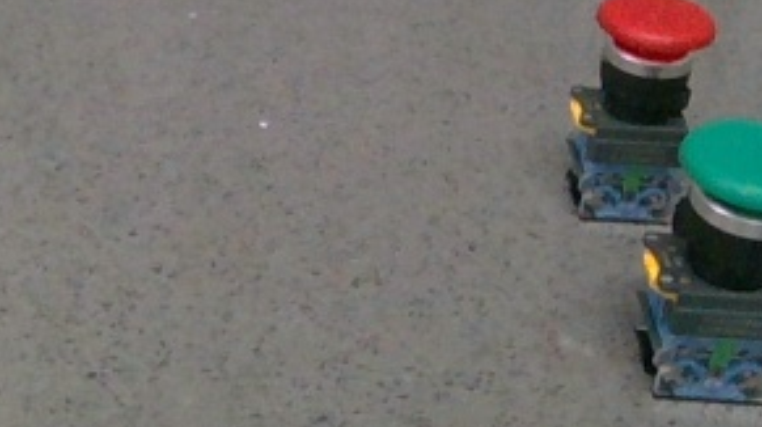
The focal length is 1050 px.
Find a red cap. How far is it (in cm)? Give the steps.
Pixel: (655, 27)
Opposite edges: (603, 26), (713, 26)
Apparent span = 713 - 603 = 110 px
True span ≈ 3.6 cm
Depth = focal length · true span / apparent span = 1050 · 3.6 / 110 = 34.4 cm
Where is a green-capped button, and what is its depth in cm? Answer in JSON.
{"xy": [752, 166], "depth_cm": 26.5}
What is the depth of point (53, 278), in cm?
33.9
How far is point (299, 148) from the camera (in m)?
0.411
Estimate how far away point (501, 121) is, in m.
0.433
